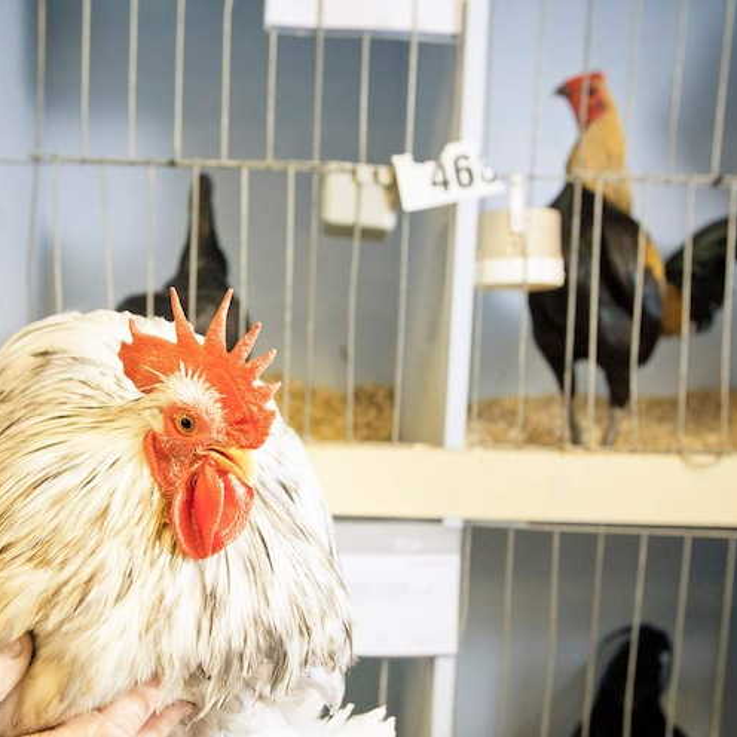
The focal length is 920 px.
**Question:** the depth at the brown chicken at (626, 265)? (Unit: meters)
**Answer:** Around 0.78 m.

